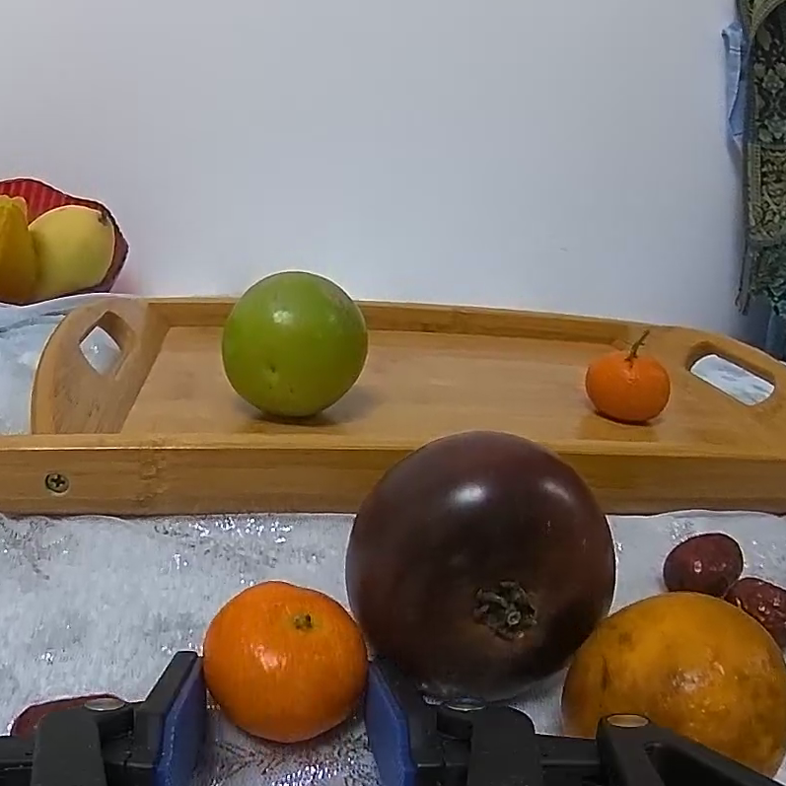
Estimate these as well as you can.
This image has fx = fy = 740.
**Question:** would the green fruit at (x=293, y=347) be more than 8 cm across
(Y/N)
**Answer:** N

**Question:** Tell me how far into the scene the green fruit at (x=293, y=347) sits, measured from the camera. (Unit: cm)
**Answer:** About 27.5 cm.

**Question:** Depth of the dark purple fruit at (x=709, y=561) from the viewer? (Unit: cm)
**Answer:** Maybe 20.0 cm.

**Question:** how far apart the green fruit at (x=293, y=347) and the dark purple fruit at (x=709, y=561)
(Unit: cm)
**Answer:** Estimated: 16.7 cm.

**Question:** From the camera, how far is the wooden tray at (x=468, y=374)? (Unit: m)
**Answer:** The depth is 0.377 m.

